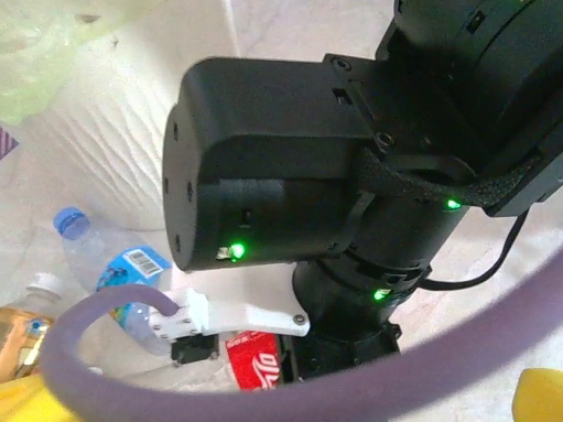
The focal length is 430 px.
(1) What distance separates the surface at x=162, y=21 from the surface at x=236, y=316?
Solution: They're about 21.0 cm apart.
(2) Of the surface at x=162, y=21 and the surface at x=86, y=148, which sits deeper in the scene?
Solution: Probably the surface at x=86, y=148.
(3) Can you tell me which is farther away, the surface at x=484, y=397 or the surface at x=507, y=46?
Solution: That's the surface at x=484, y=397.
